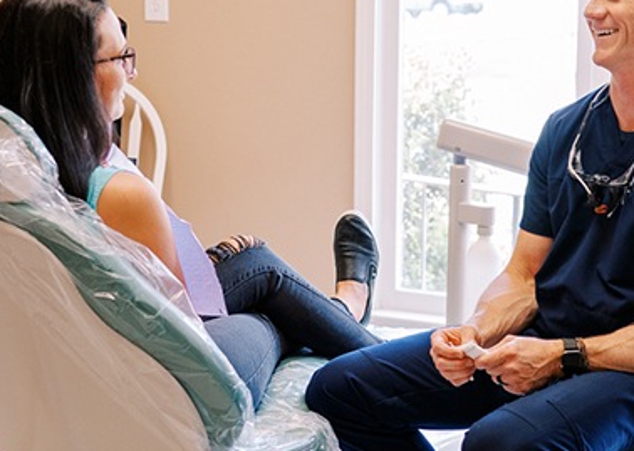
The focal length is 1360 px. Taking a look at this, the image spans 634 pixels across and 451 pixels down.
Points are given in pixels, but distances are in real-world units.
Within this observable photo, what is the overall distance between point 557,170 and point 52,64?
0.84 meters

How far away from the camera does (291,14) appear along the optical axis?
11.8ft

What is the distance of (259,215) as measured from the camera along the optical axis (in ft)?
12.2

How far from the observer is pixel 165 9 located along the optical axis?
12.4 feet

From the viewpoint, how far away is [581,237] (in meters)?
2.20

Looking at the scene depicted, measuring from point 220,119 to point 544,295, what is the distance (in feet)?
5.53

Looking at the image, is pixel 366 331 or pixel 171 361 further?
pixel 366 331

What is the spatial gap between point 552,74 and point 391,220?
581 mm

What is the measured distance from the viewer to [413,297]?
11.9ft

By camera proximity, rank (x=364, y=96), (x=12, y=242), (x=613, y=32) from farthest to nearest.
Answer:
(x=364, y=96) → (x=613, y=32) → (x=12, y=242)

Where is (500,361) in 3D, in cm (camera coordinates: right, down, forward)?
(28, 21, 207)

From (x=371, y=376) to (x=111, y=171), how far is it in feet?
1.77

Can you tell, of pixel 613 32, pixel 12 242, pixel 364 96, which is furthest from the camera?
pixel 364 96

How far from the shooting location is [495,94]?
11.3 feet

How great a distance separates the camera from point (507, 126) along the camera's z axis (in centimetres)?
344

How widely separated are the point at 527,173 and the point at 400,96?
1170 mm

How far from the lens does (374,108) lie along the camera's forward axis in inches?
139

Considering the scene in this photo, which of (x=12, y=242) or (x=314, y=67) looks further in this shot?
(x=314, y=67)

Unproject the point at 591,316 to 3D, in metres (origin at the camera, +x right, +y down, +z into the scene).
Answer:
(0.43, 0.14, 2.14)

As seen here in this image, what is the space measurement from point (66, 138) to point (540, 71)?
1676mm

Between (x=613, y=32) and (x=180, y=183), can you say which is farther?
(x=180, y=183)

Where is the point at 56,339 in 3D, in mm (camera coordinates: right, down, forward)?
(-334, 146, 1745)

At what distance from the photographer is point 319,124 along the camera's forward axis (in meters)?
3.61
